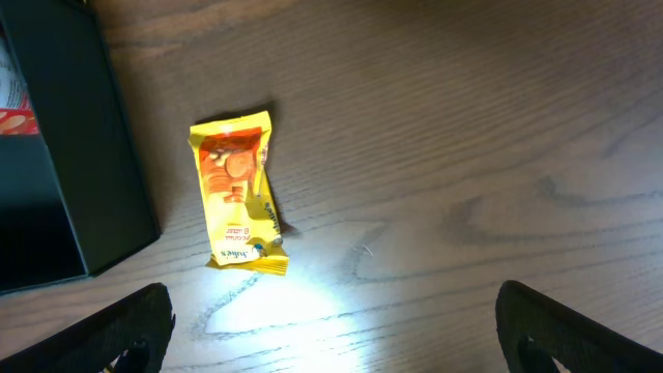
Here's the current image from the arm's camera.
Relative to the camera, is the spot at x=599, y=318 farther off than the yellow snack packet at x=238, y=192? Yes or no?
Yes.
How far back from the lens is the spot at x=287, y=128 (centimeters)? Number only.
26.2
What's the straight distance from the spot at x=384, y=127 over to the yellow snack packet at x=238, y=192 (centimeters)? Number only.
12.0
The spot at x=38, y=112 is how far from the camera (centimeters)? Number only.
18.5
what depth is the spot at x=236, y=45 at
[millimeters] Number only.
253
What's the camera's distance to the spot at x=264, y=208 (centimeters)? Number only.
25.5
